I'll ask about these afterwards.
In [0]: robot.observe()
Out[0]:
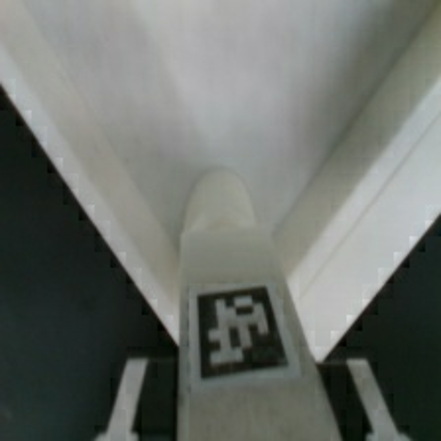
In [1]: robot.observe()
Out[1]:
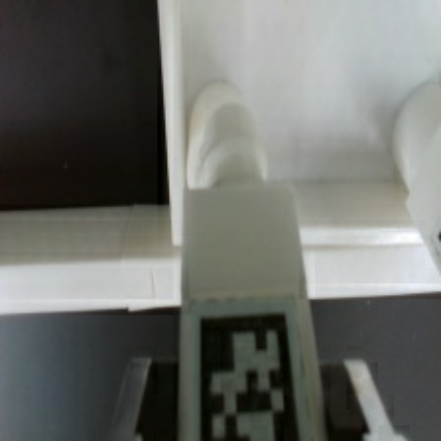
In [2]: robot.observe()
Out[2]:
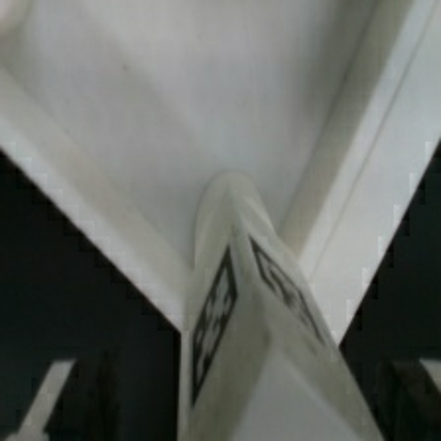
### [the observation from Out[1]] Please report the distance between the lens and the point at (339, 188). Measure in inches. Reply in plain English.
From where the picture was taken, the point at (339, 188) is about 7.3 inches away.

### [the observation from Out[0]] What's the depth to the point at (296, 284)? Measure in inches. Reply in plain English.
The point at (296, 284) lies at roughly 4.9 inches from the camera.

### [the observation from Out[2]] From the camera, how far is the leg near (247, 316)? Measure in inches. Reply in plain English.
The leg near (247, 316) lies at roughly 2.5 inches from the camera.

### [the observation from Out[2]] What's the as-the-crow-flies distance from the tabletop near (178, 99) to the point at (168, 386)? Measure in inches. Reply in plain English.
Taking depth into account, the tabletop near (178, 99) and the point at (168, 386) are 3.2 inches apart.

